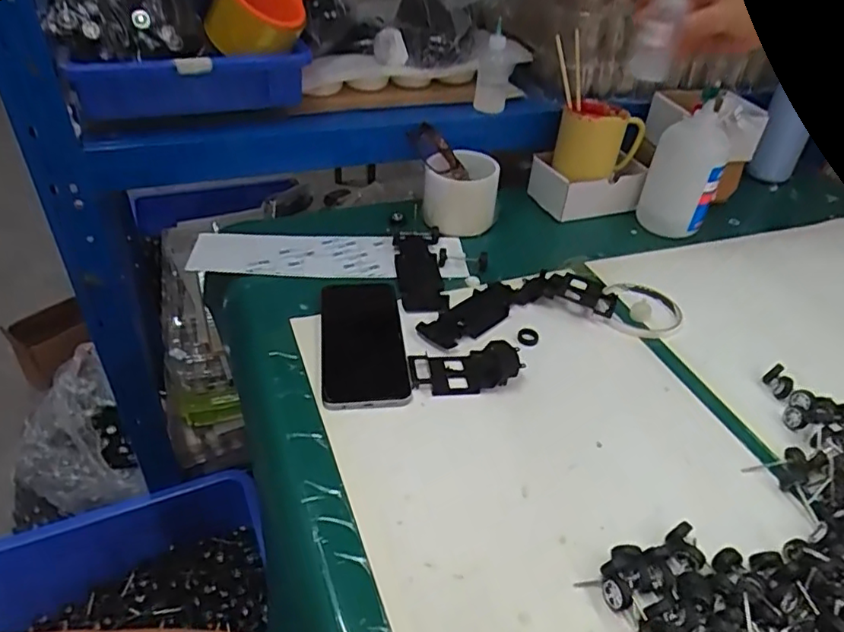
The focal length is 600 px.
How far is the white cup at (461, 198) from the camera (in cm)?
71.3
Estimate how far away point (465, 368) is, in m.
0.52
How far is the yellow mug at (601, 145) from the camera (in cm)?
75.9
